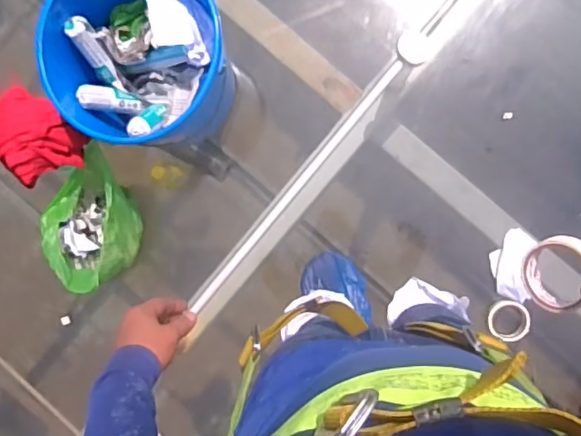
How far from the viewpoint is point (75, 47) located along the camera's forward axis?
1203 millimetres

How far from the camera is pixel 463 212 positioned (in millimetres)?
1981

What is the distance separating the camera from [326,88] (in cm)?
196.1

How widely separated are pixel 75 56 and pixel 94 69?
0.152ft

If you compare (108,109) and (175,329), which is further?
(108,109)

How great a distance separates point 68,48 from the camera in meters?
1.192

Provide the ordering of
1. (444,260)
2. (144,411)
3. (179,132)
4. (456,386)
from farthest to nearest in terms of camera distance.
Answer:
1. (444,260)
2. (179,132)
3. (144,411)
4. (456,386)

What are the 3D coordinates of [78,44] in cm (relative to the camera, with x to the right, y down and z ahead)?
(-42.3, -33.9, 118.4)

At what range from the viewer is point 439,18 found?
144.3 centimetres

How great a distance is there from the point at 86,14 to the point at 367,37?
674mm

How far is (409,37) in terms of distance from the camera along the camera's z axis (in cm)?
145.9

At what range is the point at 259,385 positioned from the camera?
0.626 m

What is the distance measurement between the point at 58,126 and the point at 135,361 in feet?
2.582

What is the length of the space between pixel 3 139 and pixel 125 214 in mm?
300

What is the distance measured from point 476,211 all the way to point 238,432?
61.80 inches

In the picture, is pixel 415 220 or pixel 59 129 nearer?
pixel 59 129

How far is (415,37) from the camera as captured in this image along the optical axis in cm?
145.6

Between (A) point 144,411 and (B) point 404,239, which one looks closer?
(A) point 144,411

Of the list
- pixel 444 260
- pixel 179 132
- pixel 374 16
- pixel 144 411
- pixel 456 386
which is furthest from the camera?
pixel 444 260

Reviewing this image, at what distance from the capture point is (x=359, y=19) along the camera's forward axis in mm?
1481

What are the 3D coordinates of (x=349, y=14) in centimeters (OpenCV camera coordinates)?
(14.6, -50.2, 148.9)

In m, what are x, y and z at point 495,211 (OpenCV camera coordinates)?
(0.693, -0.017, 1.965)

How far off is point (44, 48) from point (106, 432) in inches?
34.20
